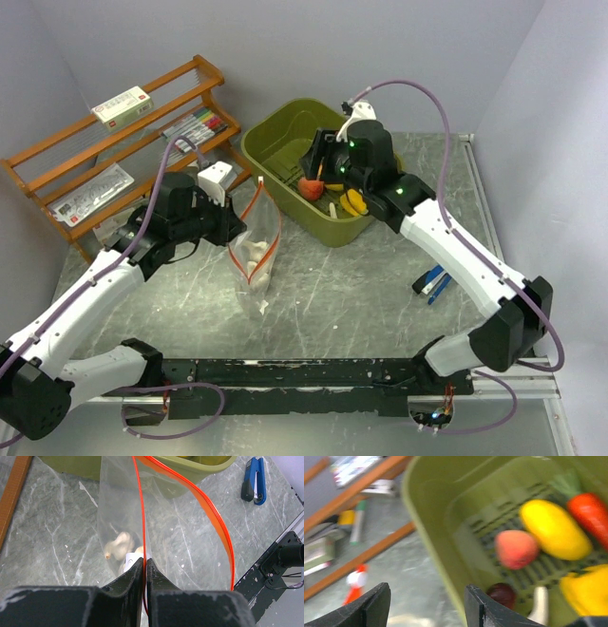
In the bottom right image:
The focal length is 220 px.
The yellow oval fruit at column 555, row 529 width?
Answer:
6.2 cm
How far is the yellow pepper at column 602, row 589 from me, looking through this camera?
Answer:
27.9 cm
So how long's the yellow oval fruit at column 555, row 529?
Answer:
11.7 cm
When you look at this photo, can you tell me which of the two, the olive-green basket at column 434, row 494 or the peach-coloured round fruit at column 515, row 548, is positioned farther away from the camera that took it?
Answer:
the olive-green basket
